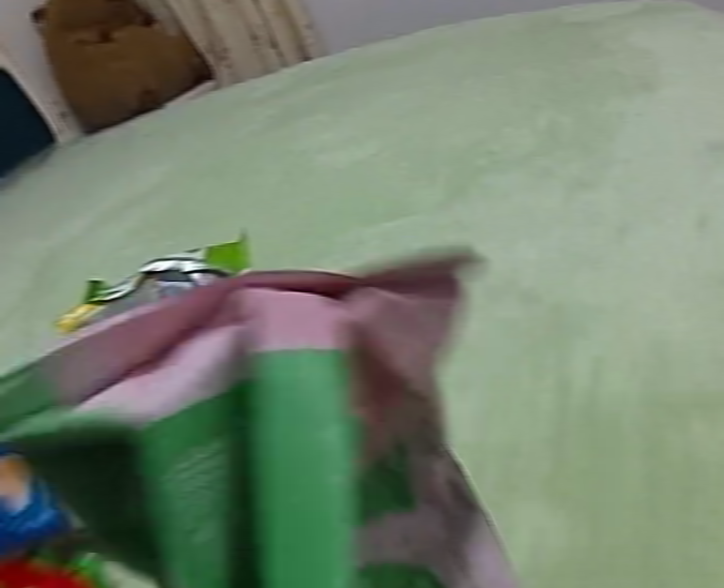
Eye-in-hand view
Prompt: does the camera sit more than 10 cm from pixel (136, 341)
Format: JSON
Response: {"value": false}

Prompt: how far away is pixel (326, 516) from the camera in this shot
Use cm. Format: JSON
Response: {"value_cm": 6.6}

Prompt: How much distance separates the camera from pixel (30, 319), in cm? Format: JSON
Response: {"value_cm": 64.8}

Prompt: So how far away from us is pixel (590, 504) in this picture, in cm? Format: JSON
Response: {"value_cm": 21.7}

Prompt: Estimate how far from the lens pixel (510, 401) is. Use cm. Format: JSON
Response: {"value_cm": 28.0}

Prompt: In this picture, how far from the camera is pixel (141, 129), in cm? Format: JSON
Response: {"value_cm": 171.8}

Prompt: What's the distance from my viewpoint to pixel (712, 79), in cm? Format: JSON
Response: {"value_cm": 65.8}

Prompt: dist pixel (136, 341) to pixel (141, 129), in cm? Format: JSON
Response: {"value_cm": 178.9}

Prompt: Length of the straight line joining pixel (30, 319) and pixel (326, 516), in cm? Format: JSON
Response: {"value_cm": 67.7}

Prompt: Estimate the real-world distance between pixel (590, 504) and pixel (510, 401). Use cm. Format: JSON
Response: {"value_cm": 7.1}

